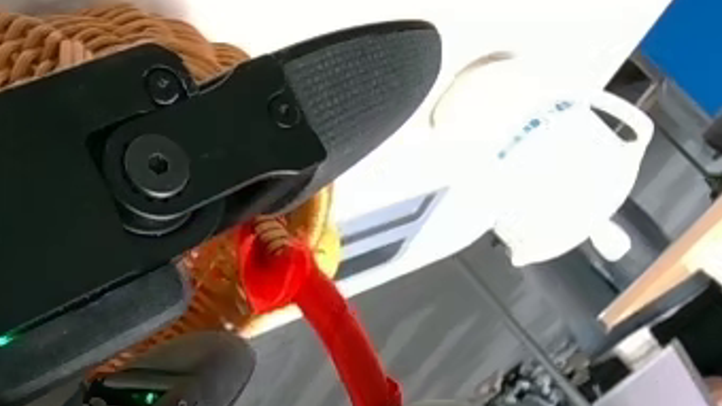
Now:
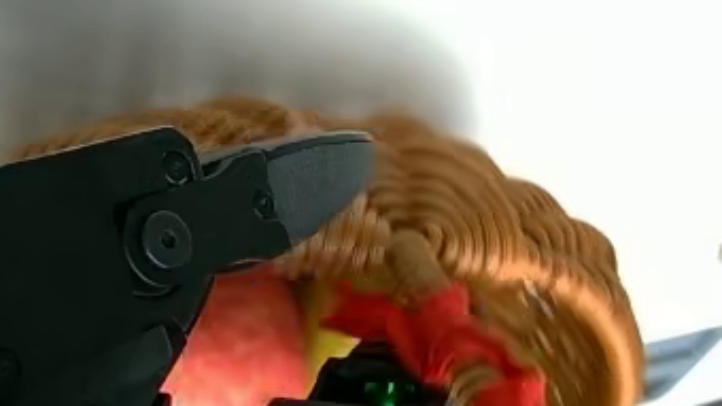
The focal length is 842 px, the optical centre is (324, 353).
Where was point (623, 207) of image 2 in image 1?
hidden
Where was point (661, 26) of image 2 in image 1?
out of view
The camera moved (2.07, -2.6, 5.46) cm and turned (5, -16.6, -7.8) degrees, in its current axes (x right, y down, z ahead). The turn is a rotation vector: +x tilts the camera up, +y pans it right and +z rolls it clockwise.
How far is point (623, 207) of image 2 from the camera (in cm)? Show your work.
In image 1: hidden, so can't triangulate
Estimated depth: about 35.9 cm
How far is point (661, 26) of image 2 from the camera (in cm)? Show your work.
In image 1: out of view, so can't triangulate
Estimated depth: about 27.8 cm
